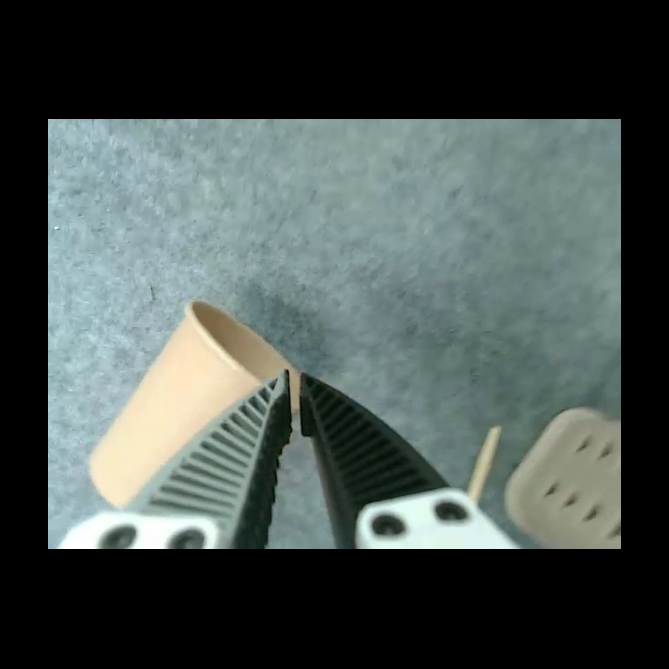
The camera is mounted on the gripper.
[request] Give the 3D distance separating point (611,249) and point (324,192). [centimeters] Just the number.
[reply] 16.9
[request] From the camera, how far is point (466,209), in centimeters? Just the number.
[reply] 23.5
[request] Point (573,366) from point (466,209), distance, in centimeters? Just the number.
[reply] 11.0
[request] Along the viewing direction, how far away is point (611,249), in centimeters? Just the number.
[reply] 23.4
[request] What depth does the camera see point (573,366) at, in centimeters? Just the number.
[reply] 23.6
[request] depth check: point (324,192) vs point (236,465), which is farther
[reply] point (324,192)
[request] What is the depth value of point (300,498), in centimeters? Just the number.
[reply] 24.4
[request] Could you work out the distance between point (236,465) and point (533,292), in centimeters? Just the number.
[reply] 20.8
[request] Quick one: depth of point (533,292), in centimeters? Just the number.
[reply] 23.6
